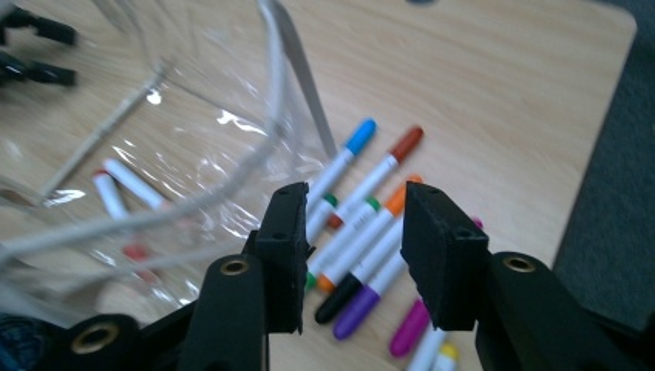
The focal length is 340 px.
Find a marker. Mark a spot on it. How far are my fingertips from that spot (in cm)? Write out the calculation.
Where the fingertips would meet: pixel (353, 205), depth ~ 11.2 cm
Marker: pixel (408, 142), depth ~ 32.9 cm
Forward = object depth - fingertip depth = 32.9 - 11.2 = 21.7 cm
Right of the fingertips ~ 7.1 cm
Down from the fingertips ~ -4.8 cm
Distance = sqrt(forward**2 + right**2 + down**2) = sqrt(21.7**2 + 7.1**2 + (-4.8)**2) = 23.3 cm
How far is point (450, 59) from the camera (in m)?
0.390
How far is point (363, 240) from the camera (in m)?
0.292
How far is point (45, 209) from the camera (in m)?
0.331
